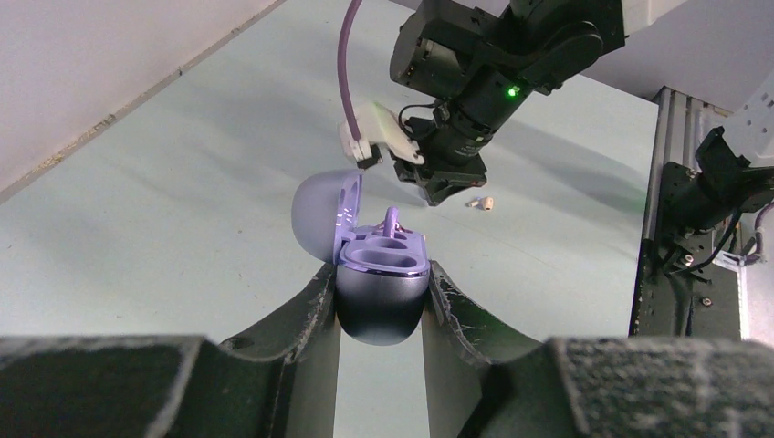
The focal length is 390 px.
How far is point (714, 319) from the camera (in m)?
0.464
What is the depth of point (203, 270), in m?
0.430
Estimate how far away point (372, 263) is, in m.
0.111
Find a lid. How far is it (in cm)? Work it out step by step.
Position in the image: (326, 200)
Endpoints: (317, 258), (331, 170)
Apparent size = sqrt((331 - 317)^2 + (258 - 170)^2) = 89 px
Actual size ≈ 2.8 cm
Distance = focal length * actual size / apparent size = 390 * 2.8 / 89 = 12.3 cm
